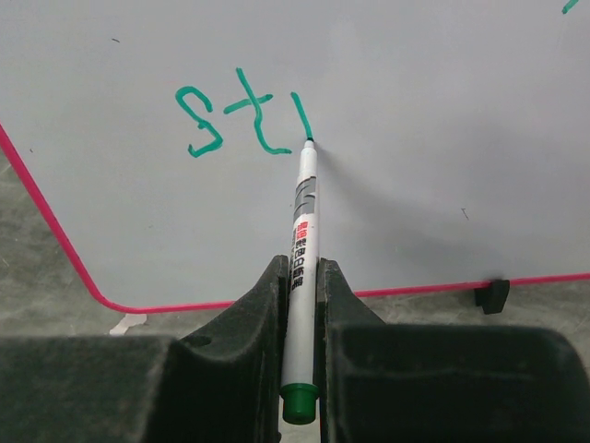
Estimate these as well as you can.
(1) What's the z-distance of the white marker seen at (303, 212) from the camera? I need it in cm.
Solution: Roughly 15.2 cm.
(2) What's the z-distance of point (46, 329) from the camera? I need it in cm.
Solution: Roughly 30.4 cm.
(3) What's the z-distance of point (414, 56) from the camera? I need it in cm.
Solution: Roughly 17.3 cm.
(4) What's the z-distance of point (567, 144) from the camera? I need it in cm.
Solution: Roughly 20.2 cm.
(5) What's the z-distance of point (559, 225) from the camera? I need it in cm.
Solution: Roughly 24.0 cm.
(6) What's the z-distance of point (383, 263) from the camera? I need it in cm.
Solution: Roughly 25.9 cm.
